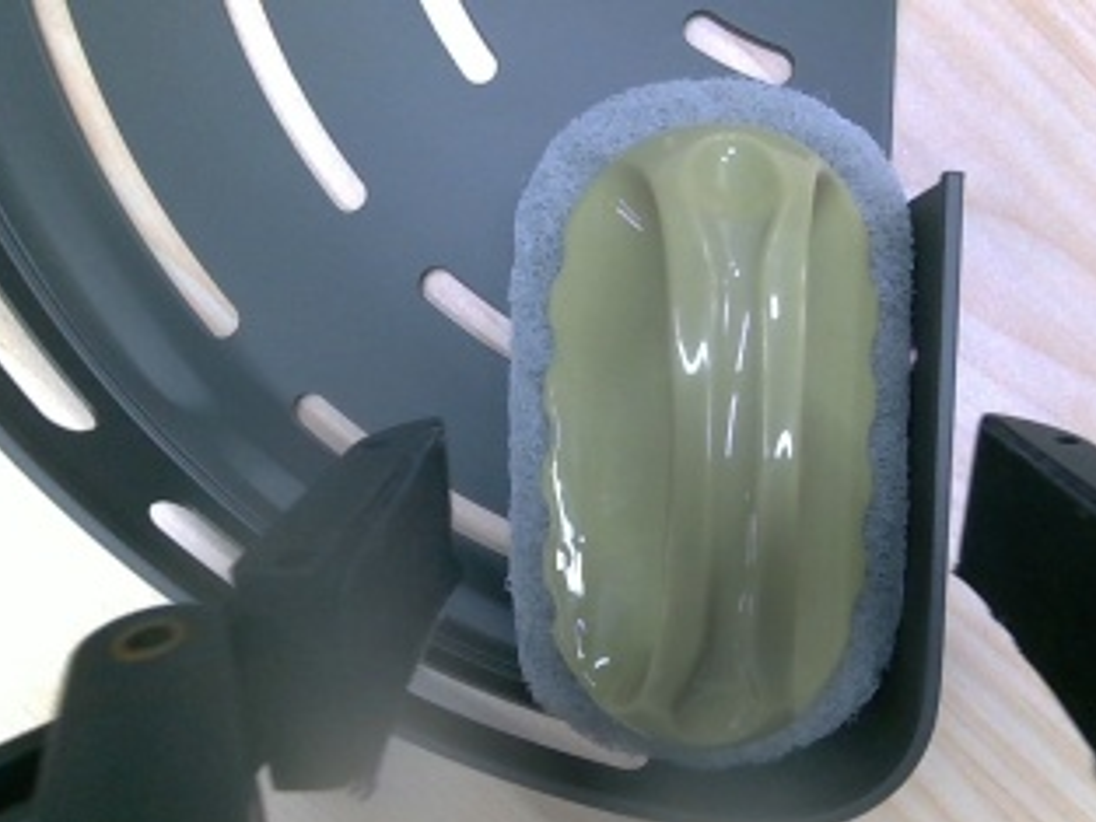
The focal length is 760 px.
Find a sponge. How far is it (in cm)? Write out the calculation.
Pixel: (670, 113)
Opposite edges: (512, 419), (904, 426)
Apparent size = √((904 − 512)² + (426 − 419)²) = 392 px
Real size ≈ 7.7 cm
Distance from the camera = focal length × real size / apparent size = 760 × 7.7 / 392 = 14.9 cm
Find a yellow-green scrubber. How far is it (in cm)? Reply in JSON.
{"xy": [709, 274], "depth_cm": 12.2}
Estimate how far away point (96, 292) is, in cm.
16.8
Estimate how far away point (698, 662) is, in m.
0.130
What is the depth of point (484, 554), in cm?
17.5
